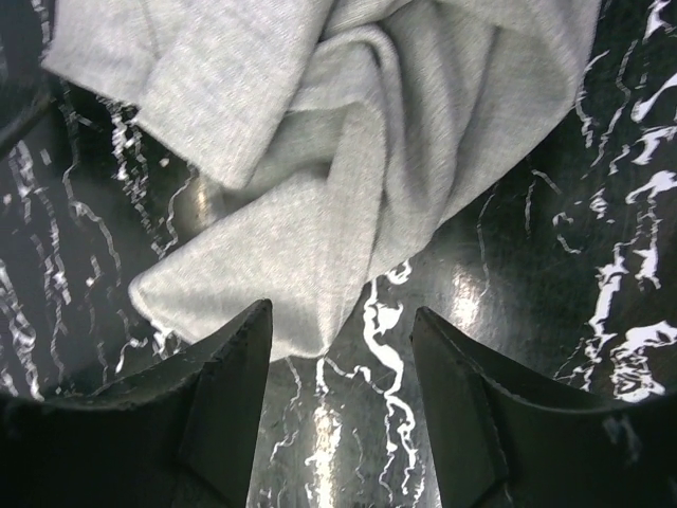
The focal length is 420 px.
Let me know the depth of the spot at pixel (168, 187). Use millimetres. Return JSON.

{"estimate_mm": 269}

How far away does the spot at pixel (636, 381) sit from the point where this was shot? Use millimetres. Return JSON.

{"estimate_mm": 219}

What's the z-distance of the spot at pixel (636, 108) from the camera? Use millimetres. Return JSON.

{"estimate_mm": 183}

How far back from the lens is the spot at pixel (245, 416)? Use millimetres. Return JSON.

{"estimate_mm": 113}

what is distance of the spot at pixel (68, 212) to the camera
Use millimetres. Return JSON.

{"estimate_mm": 303}

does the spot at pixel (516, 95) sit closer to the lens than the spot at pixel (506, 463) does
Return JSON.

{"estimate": false}

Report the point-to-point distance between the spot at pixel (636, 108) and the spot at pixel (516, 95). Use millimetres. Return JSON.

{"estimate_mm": 53}

